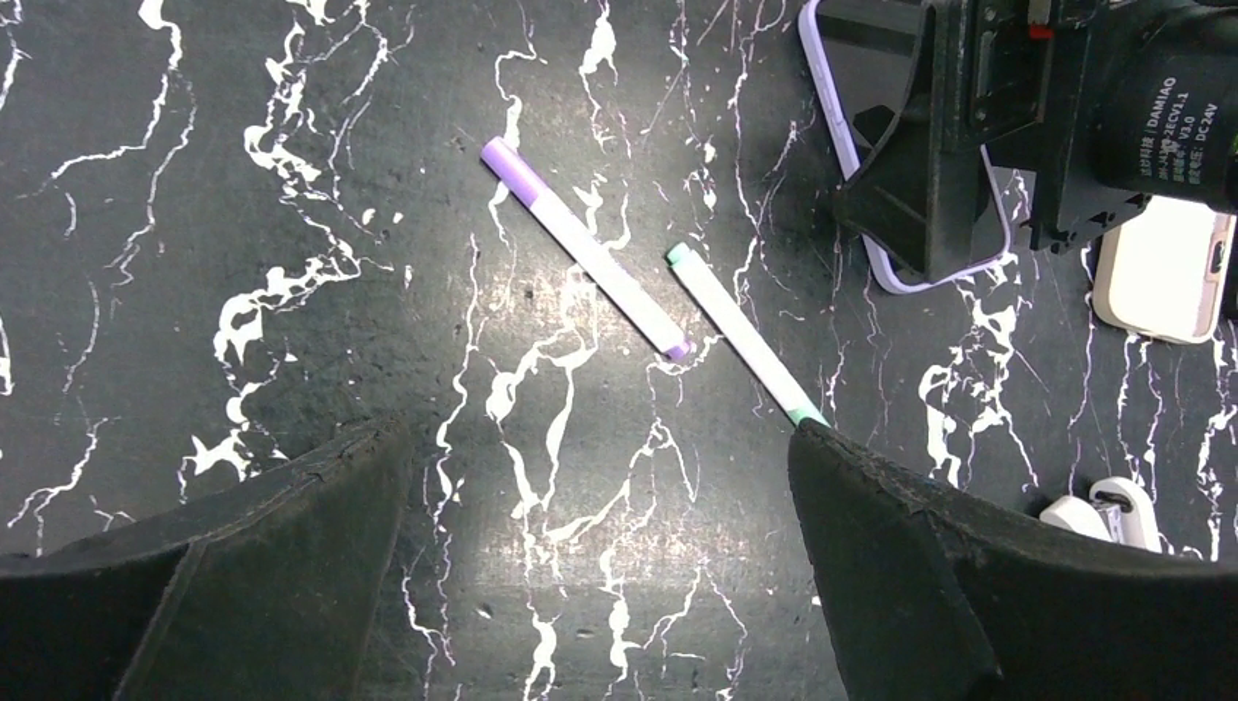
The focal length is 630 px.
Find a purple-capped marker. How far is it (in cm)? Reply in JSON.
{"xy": [501, 156], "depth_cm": 26.3}
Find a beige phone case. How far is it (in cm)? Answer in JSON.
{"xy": [1158, 291], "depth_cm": 34.9}
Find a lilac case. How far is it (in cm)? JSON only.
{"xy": [810, 37], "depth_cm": 29.9}
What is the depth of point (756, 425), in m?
0.295
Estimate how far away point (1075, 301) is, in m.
0.341
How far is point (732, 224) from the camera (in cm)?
29.5
